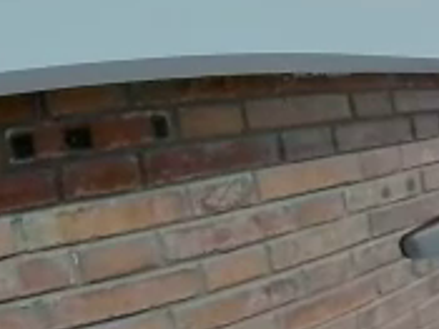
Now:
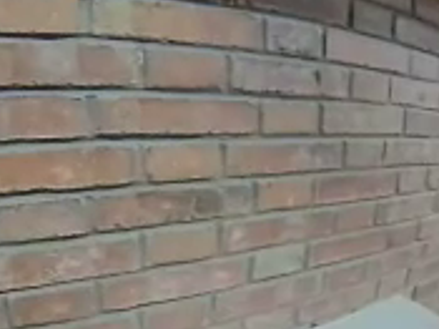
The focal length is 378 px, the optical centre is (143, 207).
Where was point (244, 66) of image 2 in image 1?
[176, 237]
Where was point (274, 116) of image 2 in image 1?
[217, 272]
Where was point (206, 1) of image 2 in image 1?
[126, 192]
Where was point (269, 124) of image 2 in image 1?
[214, 280]
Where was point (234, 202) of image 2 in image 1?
out of view
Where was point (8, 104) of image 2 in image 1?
out of view
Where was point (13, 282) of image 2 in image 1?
out of view
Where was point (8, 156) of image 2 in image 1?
out of view
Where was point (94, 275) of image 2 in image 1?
out of view
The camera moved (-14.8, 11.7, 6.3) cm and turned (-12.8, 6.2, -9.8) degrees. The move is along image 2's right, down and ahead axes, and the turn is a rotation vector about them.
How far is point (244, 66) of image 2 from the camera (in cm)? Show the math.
In image 1: (176, 237)
Lens distortion: too large to triangulate
Estimated depth: about 49.1 cm
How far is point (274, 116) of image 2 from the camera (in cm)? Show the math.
In image 1: (217, 272)
Lens distortion: too large to triangulate
Estimated depth: about 53.0 cm
